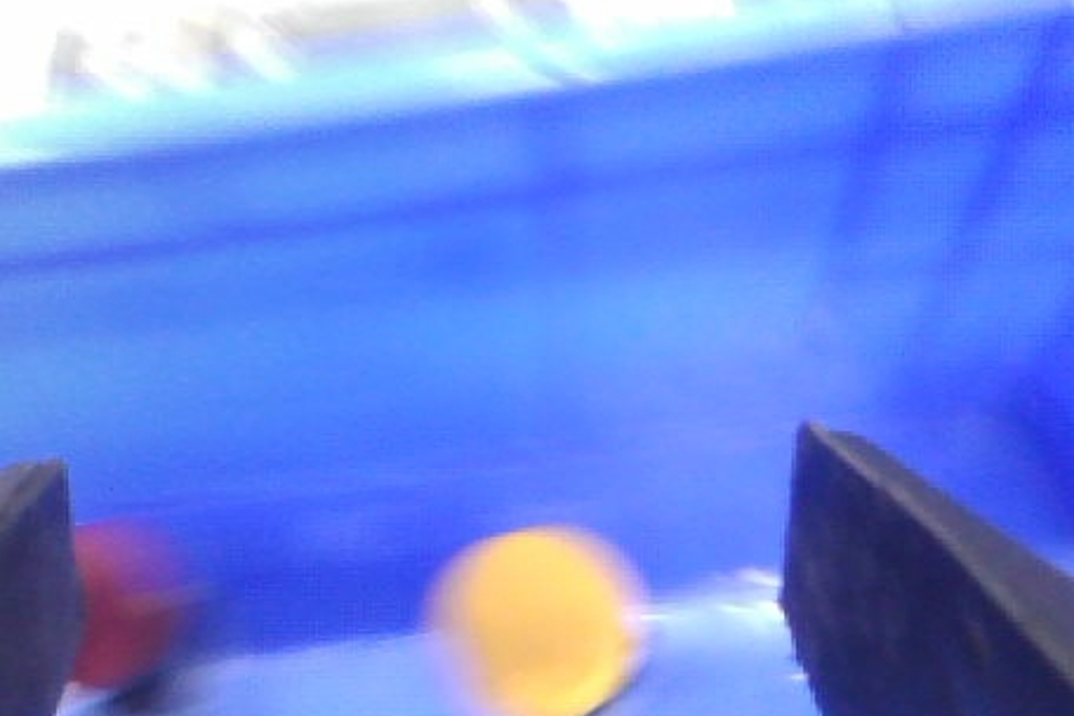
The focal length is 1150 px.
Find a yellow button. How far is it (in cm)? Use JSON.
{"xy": [533, 606], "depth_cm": 23.8}
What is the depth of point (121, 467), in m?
0.319
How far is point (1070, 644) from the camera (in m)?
0.077
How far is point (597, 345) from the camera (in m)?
0.286
